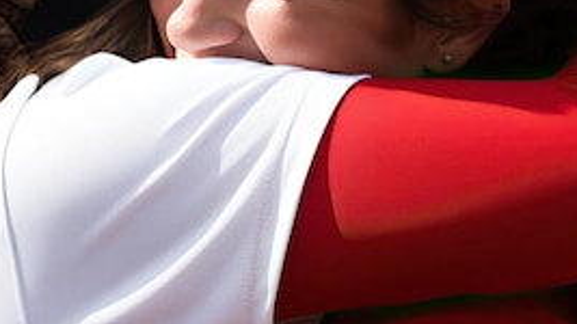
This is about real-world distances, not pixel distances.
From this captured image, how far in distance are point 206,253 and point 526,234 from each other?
11.6 inches

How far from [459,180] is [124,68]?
1.15 ft

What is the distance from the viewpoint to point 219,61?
1367 mm

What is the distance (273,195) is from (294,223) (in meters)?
0.03

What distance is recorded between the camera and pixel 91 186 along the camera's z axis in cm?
124

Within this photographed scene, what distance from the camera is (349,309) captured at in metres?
1.32

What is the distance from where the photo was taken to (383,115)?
128 centimetres

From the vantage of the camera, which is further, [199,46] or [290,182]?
[199,46]

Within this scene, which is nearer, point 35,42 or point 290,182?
point 290,182

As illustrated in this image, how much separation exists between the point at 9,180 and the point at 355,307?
342 mm

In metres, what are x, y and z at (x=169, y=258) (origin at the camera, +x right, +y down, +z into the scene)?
(-0.11, 0.09, 1.24)

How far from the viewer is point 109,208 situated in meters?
1.24

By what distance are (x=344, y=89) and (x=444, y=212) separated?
153 mm

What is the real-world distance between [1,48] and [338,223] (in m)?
0.70

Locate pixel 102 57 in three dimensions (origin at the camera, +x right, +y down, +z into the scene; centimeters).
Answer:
(-19, -11, 139)

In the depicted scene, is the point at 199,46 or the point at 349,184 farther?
the point at 199,46

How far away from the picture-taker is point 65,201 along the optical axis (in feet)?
4.07

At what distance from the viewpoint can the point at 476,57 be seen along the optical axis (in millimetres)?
1600

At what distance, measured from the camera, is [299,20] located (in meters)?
1.44

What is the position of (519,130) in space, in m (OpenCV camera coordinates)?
(0.22, -0.03, 1.29)

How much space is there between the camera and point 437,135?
49.9 inches
